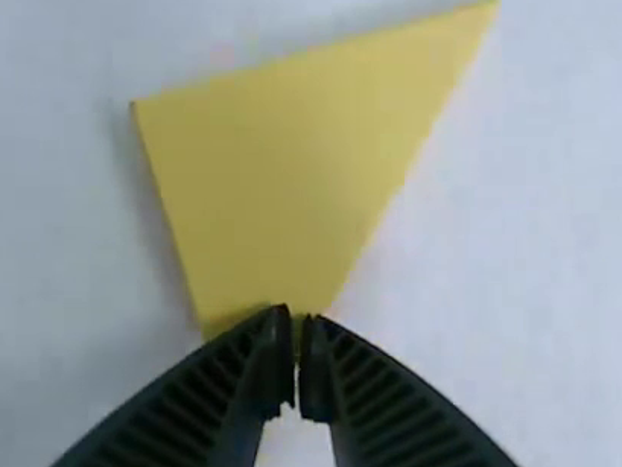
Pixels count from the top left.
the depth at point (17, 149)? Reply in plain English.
Point (17, 149) sits about 13.5 cm away.

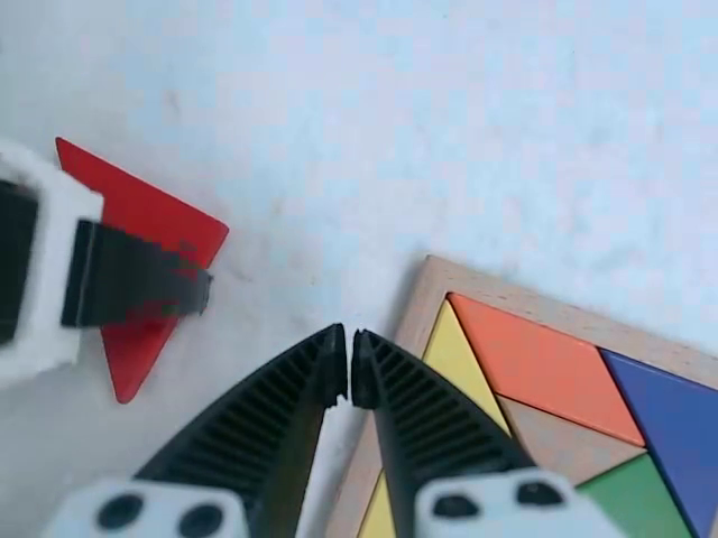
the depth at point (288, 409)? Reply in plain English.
Point (288, 409) sits about 10.2 cm away.

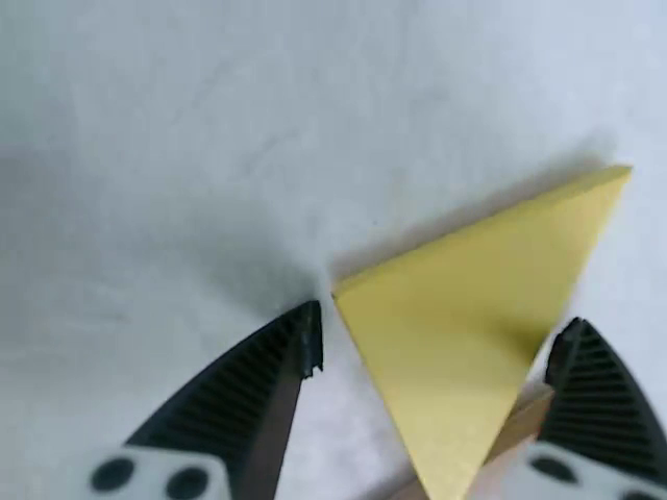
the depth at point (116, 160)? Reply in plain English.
Point (116, 160) sits about 10.9 cm away.

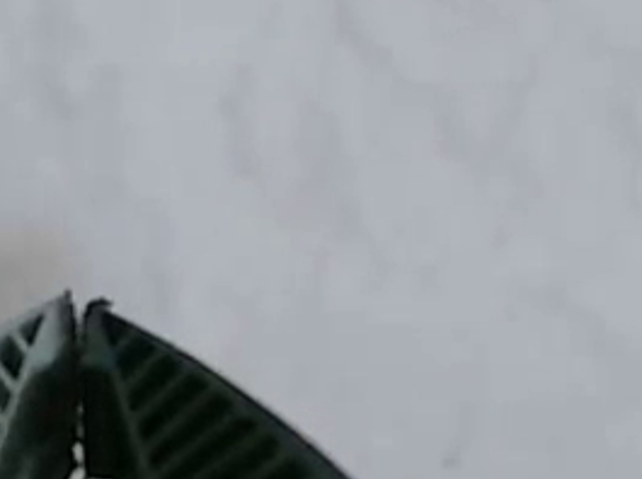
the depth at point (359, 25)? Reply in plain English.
Point (359, 25) sits about 13.2 cm away.

